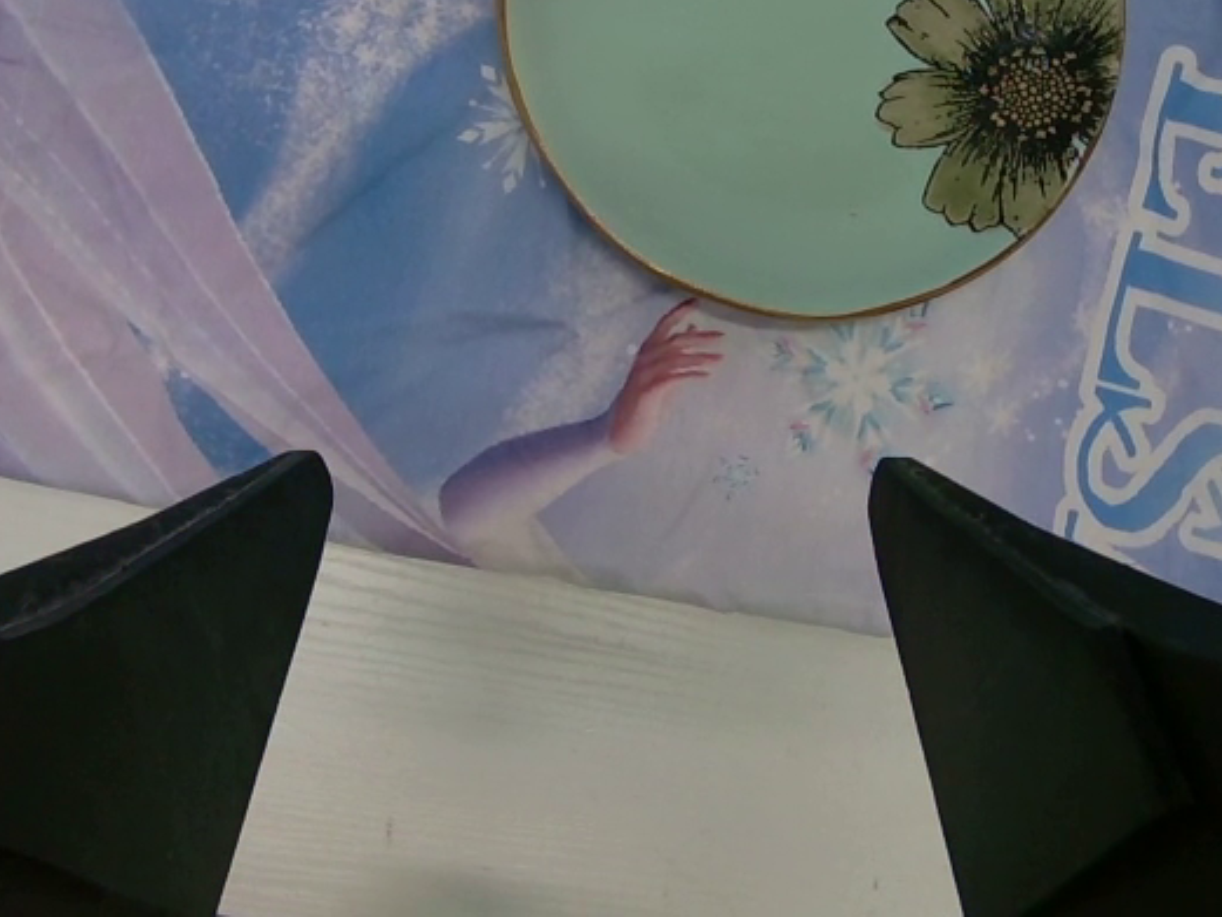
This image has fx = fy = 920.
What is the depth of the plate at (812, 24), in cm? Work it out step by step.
Physical span: about 19.5 cm
Edges: (505, 55), (1119, 55)
Span in pixels = 1119 - 505 = 614 px
Distance = focal length * physical span / span in pixels = 920 * 19.5 / 614 = 29.2 cm
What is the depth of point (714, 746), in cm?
30.2
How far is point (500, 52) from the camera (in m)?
0.283
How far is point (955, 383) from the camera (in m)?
0.304
